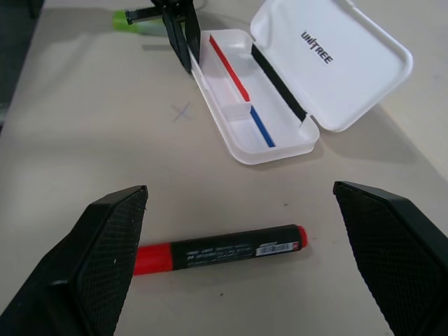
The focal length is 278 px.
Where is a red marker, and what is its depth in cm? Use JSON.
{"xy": [220, 249], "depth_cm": 17.8}
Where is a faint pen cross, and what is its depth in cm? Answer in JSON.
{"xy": [182, 111], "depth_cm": 27.0}
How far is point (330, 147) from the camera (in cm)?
28.2
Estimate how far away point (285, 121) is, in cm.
27.8
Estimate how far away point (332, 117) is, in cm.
25.0
